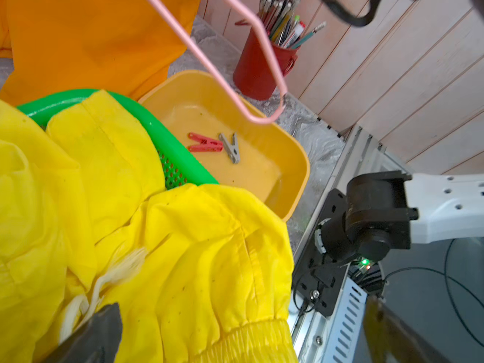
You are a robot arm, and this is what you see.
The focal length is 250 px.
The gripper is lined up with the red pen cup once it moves 2 cm to the right and 2 cm up.
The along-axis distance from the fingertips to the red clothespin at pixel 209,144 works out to 30 cm.
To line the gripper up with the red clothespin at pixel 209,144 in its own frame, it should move 5 cm to the left and 5 cm down.
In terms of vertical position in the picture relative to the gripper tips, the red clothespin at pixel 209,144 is further up.
